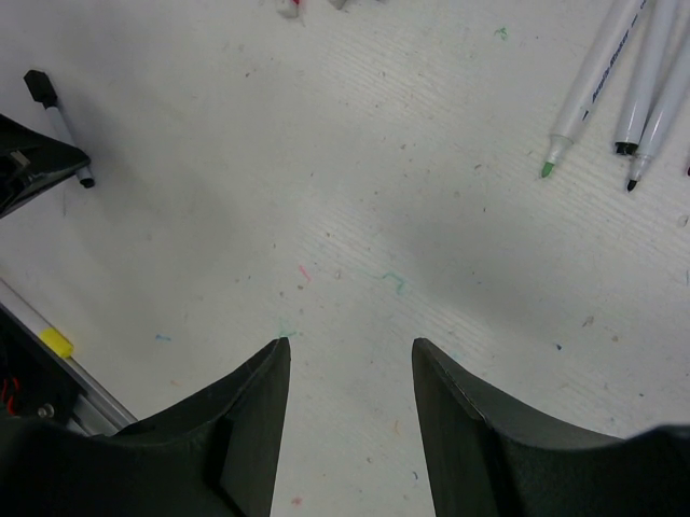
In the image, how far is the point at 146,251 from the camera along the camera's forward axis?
32.9cm

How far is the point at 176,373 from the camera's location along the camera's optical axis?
0.333 m

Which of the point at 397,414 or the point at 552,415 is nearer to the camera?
the point at 552,415

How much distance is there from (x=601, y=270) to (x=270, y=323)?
0.671 feet

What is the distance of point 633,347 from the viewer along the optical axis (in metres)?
0.215

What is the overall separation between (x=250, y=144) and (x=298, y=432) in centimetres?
20.1

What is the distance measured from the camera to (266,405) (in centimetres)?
10.7

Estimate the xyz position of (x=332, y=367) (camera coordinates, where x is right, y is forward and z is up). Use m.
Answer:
(-0.014, 0.281, -0.068)

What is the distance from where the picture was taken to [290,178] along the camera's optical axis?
0.902ft

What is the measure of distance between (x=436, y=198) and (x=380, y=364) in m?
0.108

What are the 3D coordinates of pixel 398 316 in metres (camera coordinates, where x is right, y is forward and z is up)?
(0.027, 0.260, -0.031)

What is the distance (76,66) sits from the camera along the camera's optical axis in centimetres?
33.3

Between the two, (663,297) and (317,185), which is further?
(317,185)

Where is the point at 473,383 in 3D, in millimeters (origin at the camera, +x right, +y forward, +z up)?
(28, 98, -28)

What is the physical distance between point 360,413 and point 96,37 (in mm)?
341

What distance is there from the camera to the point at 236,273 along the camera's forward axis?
0.300m

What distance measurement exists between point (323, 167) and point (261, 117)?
5.6 centimetres

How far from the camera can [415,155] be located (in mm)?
244

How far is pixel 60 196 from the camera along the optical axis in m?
0.356

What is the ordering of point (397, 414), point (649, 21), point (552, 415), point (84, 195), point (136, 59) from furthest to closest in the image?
point (84, 195), point (136, 59), point (397, 414), point (552, 415), point (649, 21)

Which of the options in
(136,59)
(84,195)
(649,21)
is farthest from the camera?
(84,195)

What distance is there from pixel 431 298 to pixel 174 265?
0.196 metres

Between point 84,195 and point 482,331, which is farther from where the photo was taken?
point 84,195
